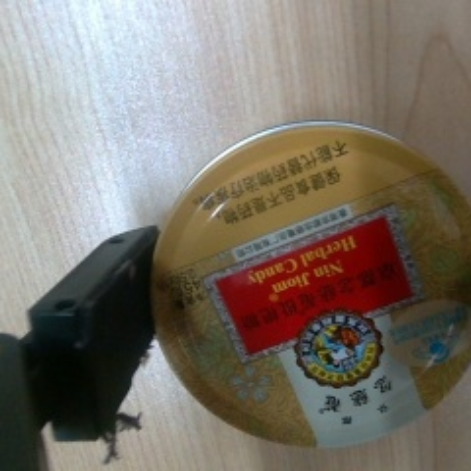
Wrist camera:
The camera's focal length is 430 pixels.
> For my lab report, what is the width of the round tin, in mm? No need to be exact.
Around 61mm, I'd say.
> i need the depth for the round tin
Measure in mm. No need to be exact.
75mm from the camera.
